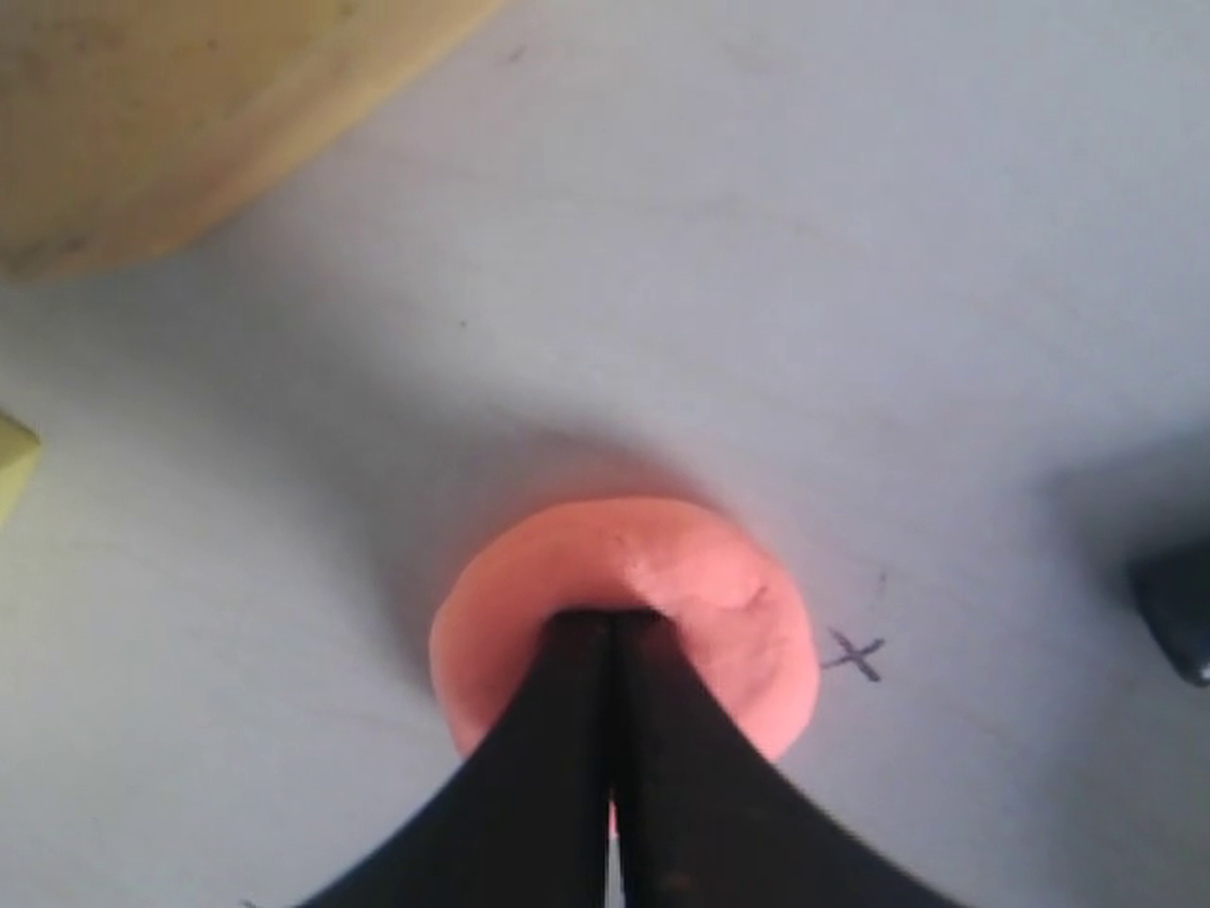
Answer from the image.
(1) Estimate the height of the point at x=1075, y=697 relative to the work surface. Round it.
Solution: approx. 0 cm
